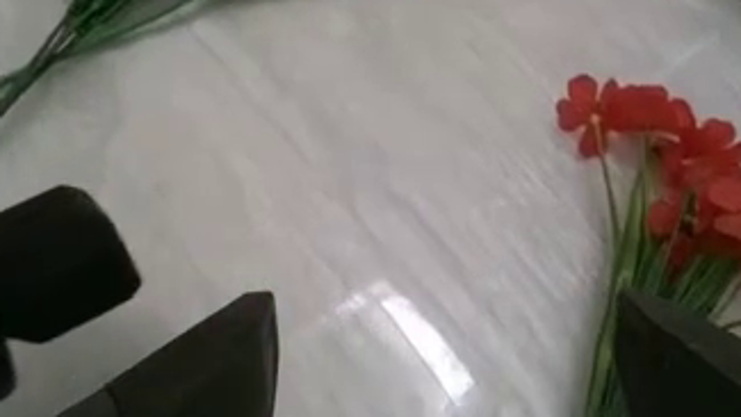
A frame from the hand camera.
Which vertical edge of the frame is the closest one to the red clustered-blossom spray @ (730, 185), right or left?
=> right
To blur out the red clustered-blossom spray @ (730, 185) for privacy, which half of the image should I blur, left or right?
=> right
